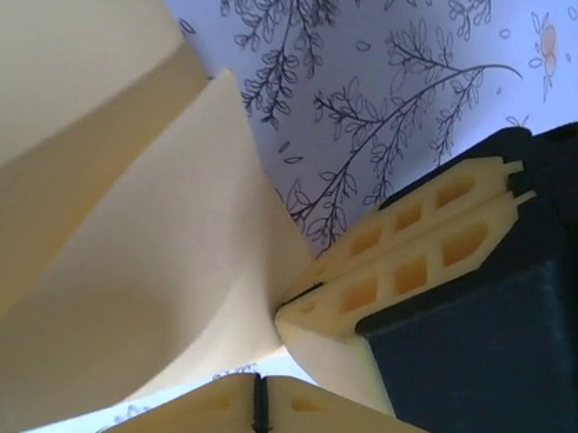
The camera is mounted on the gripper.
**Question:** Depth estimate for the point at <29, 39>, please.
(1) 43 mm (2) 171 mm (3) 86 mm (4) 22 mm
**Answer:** 3

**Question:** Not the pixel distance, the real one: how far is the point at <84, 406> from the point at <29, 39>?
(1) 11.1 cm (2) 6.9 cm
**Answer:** 2

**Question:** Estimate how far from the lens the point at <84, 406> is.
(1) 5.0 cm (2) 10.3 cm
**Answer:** 2

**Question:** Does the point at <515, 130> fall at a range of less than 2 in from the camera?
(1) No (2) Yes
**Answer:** 1

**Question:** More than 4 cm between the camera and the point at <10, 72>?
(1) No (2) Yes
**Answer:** 2

